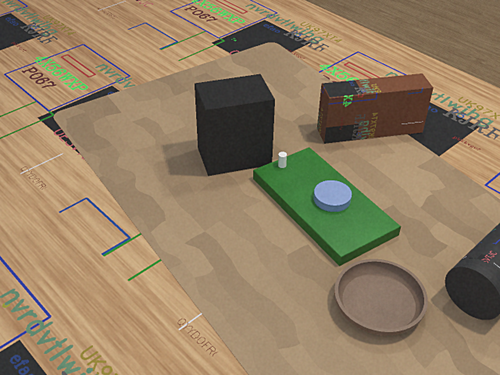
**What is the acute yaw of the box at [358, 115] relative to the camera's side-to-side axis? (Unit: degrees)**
11°

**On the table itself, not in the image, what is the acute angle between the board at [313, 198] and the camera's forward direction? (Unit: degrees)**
34°

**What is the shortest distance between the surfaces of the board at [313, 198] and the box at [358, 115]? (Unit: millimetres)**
30mm

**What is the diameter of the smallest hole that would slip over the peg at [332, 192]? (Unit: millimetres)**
39mm

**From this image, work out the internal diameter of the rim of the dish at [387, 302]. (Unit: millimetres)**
76mm

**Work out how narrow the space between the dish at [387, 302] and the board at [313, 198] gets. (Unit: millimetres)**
14mm

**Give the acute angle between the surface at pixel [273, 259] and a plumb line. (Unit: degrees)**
90°

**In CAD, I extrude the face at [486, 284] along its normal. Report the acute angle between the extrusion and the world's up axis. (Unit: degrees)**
89°

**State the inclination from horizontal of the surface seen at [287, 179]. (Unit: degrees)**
0°

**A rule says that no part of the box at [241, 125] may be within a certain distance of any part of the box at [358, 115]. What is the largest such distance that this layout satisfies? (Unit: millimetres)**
72mm

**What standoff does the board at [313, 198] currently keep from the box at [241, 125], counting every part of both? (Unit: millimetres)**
8mm

